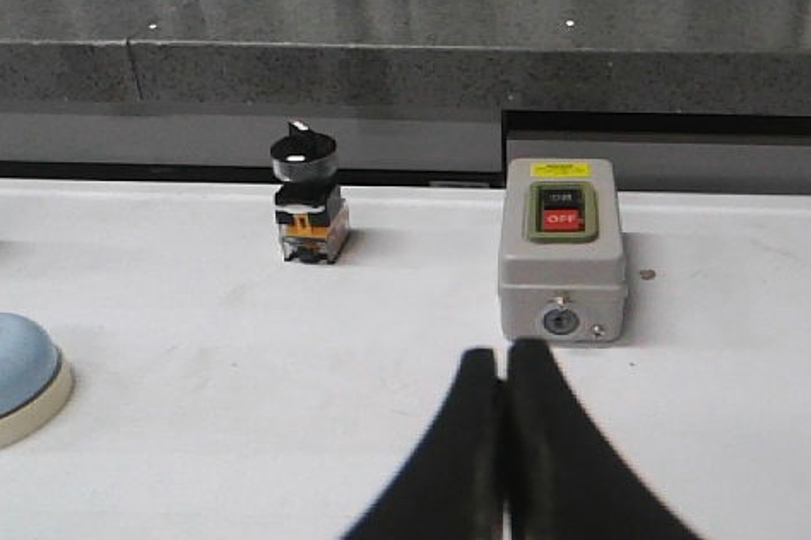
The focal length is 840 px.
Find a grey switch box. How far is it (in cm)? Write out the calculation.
Location: (562, 250)
Endpoints: (500, 251), (623, 251)
Apparent size = 623 - 500 = 123 px
Physical size ≈ 5.6 cm
Depth = focal length · physical size / apparent size = 840 · 5.6 / 123 = 38.2 cm
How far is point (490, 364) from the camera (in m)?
0.106
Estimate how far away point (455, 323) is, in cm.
41.9
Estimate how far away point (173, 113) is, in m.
0.535
